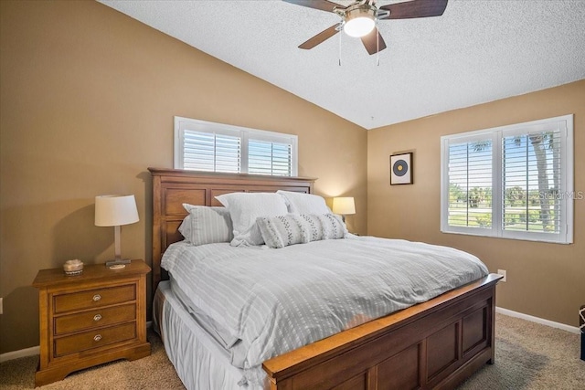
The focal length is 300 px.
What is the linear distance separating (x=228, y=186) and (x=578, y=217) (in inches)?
135

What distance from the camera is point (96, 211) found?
2.44m

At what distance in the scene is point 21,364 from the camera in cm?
230

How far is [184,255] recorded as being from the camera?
2.41 meters

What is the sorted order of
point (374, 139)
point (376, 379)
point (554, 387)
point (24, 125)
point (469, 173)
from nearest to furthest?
point (376, 379)
point (554, 387)
point (24, 125)
point (469, 173)
point (374, 139)

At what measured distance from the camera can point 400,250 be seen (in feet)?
7.48

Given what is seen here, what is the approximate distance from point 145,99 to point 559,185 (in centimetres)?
413

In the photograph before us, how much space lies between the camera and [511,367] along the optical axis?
2.26m

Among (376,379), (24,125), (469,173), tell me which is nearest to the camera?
(376,379)

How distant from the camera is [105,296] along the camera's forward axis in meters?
2.24

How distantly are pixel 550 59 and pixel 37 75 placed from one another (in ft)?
14.1

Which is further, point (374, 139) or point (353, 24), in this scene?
point (374, 139)

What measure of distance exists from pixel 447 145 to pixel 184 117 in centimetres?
319

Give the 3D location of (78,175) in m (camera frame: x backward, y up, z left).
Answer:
(-2.62, 0.17, 1.86)

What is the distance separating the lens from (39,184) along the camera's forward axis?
97.5 inches

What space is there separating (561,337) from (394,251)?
1.99m

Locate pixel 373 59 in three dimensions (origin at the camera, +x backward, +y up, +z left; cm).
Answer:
(-300, 134, -80)

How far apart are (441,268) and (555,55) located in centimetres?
210

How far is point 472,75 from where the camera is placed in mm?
2967

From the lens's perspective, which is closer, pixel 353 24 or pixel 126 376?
pixel 353 24

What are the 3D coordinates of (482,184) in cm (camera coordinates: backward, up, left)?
(-351, 12, -220)

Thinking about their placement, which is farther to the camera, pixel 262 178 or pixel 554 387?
pixel 262 178

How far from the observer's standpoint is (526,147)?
10.4 ft
